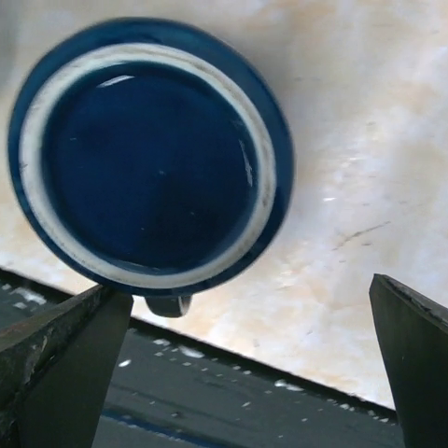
- Distance from the jaw tips to the dark blue glazed mug near (151,145) along the approach axis?
- about 0.7 cm
- quick check: the dark blue glazed mug near (151,145) left or right of the tool tip
- left
